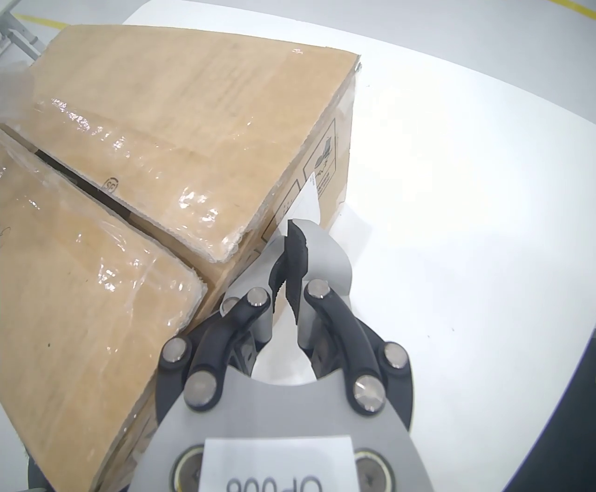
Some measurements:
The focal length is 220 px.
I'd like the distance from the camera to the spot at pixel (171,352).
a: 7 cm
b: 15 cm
a
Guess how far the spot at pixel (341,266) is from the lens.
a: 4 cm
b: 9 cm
b
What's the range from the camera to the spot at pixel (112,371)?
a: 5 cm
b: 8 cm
b
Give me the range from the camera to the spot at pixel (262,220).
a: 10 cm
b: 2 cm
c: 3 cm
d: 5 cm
a
